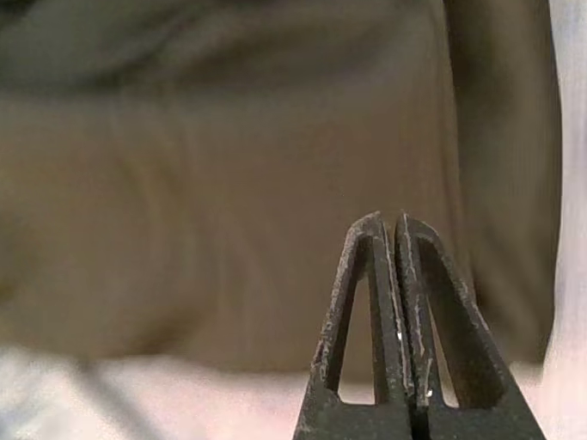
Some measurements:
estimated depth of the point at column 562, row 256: 0.250 metres
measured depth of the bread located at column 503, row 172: not visible
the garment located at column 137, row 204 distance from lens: 0.275 metres
